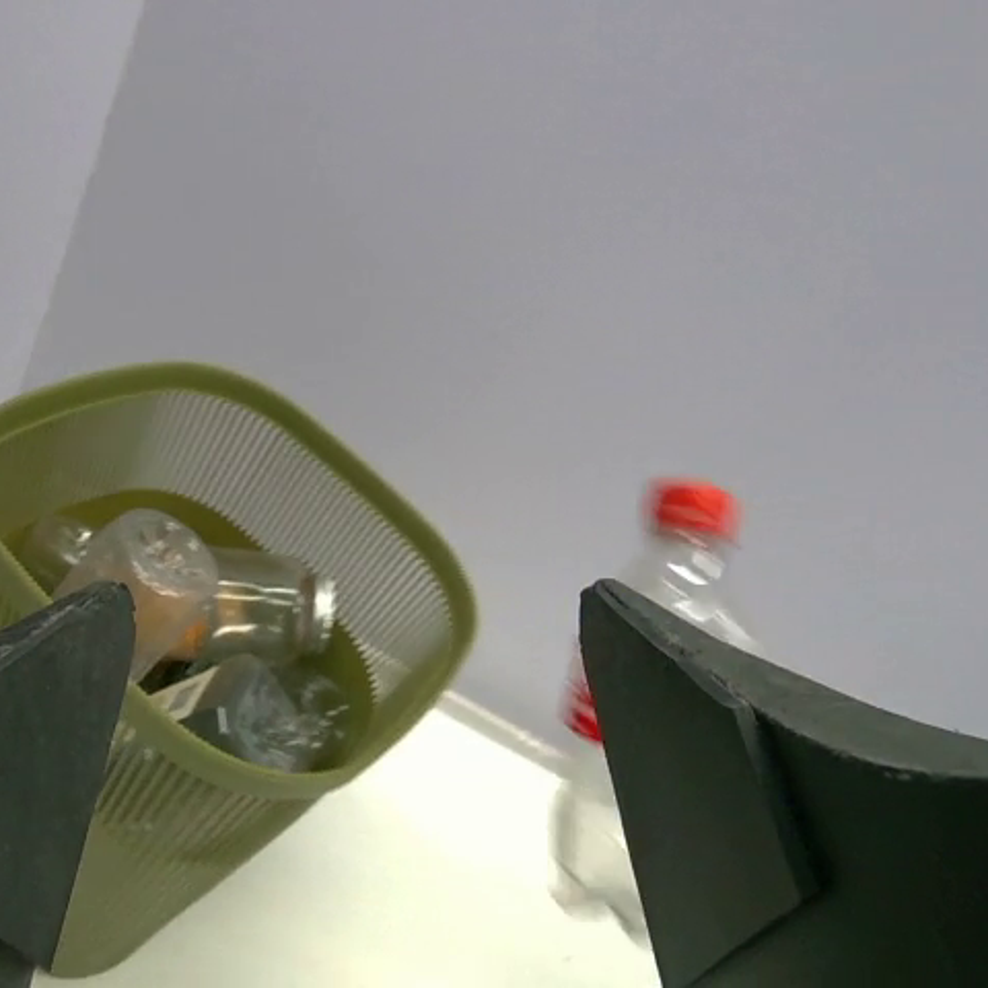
- Figure out the distance from the fingertips to the bin @ (x=414, y=546). Report lengths in m.
- 0.353 meters
